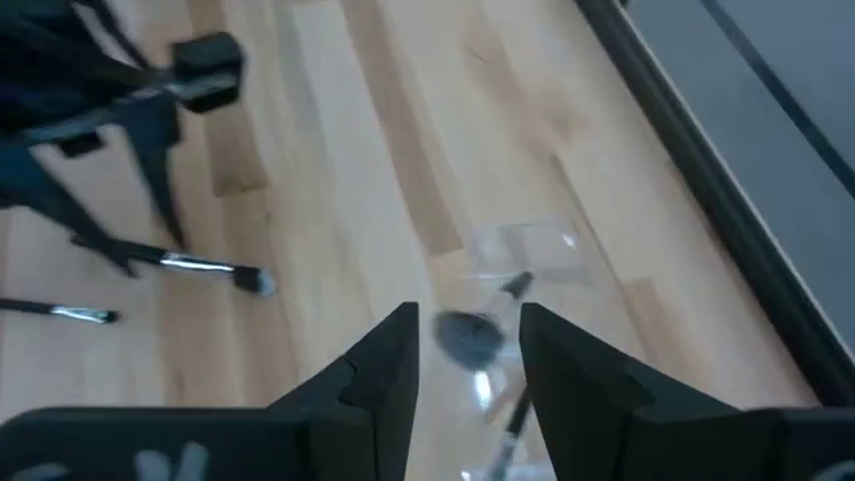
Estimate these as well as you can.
Q1. Along the gripper's forward direction, how far do the fingertips have left to the brush near 254,281? A rough figure will do. Reply in plain English.
A1. Looking down the gripper's axis, the fingertips are behind the brush near 254,281 by 0.16 metres.

Q2. Along the gripper's forward direction, how far do the fingertips have left to the silver ferrule near 96,315? A rough figure will do. Reply in plain English.
A2. Looking down the gripper's axis, the fingertips are behind the silver ferrule near 96,315 by 0.14 metres.

Q3. My fingers vs the brush near 254,281: how far apart, left to right? A rough figure will do. Reply in plain English.
A3. Relative to the jaws, the side-to-side position of the brush near 254,281 is 0.13 metres left.

